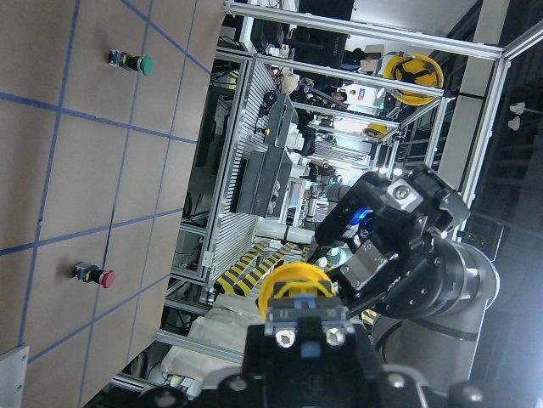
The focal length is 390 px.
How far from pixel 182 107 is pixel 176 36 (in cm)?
21.3

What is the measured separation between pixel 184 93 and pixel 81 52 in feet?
1.584

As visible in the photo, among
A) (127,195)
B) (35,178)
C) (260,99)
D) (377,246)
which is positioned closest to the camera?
(377,246)

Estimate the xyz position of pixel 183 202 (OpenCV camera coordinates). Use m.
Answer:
(-0.318, -0.010, 1.388)

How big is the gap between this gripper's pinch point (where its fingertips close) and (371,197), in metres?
0.150

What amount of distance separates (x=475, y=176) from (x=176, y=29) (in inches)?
39.14

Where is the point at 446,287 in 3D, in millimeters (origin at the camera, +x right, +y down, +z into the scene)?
(129, 61, 295)

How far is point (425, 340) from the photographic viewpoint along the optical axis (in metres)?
0.390

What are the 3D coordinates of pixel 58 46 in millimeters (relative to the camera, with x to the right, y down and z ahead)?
(-349, -258, 635)

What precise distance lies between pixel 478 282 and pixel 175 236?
114.3 cm

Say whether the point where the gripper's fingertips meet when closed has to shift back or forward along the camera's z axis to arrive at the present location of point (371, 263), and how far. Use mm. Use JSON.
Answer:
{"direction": "forward", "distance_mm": 96}

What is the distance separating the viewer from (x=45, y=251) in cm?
72.4

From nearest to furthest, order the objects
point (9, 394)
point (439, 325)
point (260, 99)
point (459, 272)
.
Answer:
1. point (459, 272)
2. point (439, 325)
3. point (9, 394)
4. point (260, 99)

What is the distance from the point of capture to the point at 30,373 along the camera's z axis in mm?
758

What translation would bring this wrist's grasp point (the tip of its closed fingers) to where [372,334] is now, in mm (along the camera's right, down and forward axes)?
(106, 96, 310)

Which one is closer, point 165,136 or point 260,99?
point 165,136

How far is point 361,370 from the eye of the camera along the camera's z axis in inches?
4.57

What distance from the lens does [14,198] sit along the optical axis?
2.037ft

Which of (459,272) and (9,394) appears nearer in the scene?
(459,272)

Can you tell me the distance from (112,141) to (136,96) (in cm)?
12.8

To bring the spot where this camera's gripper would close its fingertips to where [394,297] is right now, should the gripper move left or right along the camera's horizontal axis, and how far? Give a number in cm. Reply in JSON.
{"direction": "right", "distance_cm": 7.6}

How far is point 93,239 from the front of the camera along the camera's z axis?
34.49 inches

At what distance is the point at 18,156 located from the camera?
1.998 ft

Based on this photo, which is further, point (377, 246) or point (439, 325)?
point (439, 325)

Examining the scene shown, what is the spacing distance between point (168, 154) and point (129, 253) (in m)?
0.308

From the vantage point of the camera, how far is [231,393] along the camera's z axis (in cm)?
10.6

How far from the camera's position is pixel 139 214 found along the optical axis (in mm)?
1067
